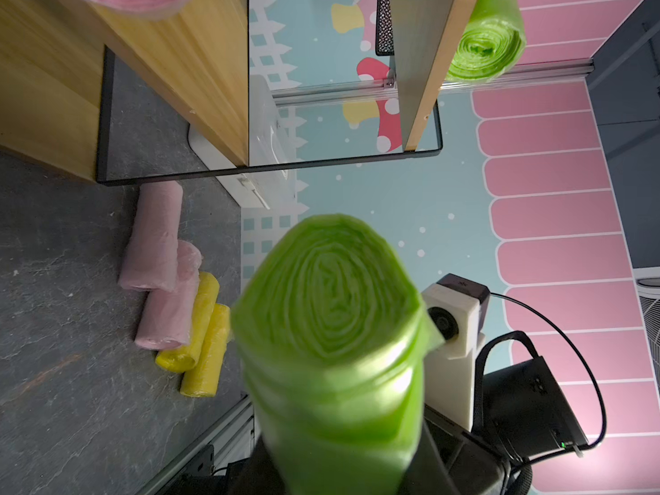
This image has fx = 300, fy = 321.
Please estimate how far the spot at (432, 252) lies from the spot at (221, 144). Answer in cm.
60.0 cm
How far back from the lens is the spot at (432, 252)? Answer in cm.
73.3 cm
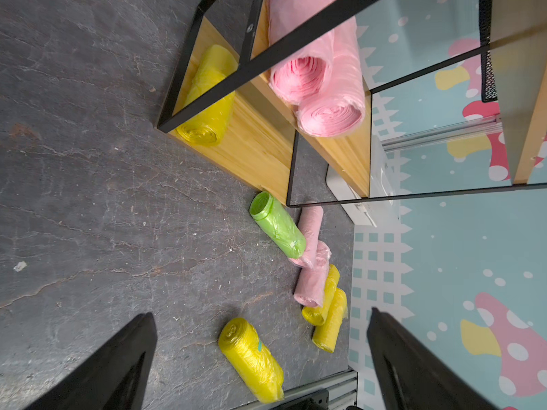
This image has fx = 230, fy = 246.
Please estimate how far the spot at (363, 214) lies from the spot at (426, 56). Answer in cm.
41.1 cm
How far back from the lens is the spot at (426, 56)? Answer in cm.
59.0 cm
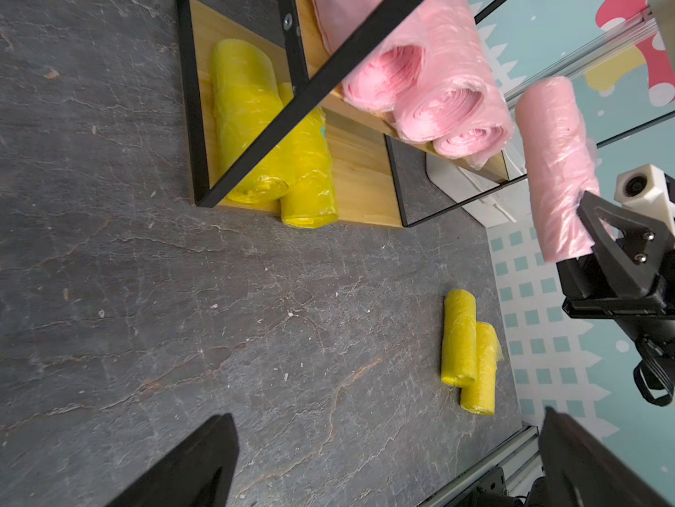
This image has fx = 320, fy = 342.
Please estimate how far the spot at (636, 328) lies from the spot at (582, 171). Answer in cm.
12.3 cm
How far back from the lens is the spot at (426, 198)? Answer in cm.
54.6 cm
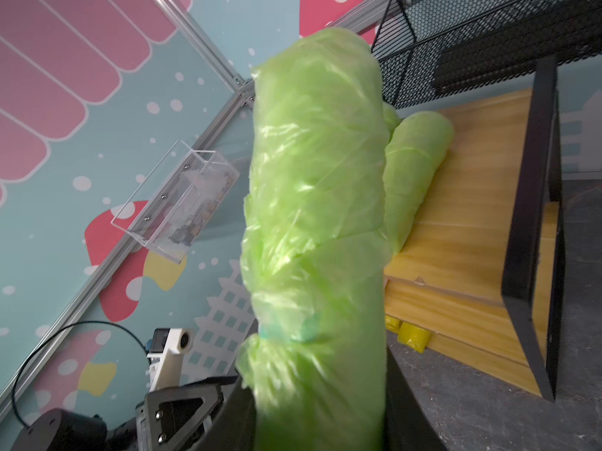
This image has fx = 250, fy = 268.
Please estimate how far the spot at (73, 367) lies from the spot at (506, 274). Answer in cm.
82.4 cm
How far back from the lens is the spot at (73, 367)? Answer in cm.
60.7 cm
